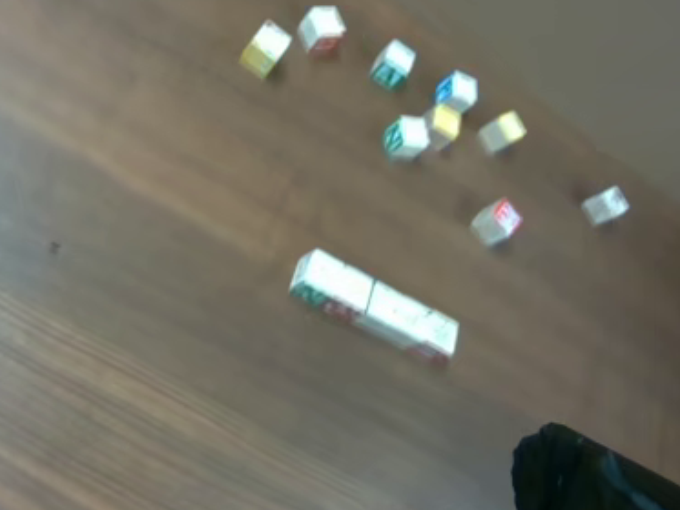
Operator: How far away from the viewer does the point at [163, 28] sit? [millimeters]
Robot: 513
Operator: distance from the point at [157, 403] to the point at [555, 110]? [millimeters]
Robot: 605
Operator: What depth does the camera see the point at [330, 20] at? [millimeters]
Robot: 585
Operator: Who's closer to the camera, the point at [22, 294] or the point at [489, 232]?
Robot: point at [22, 294]
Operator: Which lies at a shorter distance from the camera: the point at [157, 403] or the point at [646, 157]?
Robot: point at [157, 403]
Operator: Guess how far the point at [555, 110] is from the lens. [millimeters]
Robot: 772
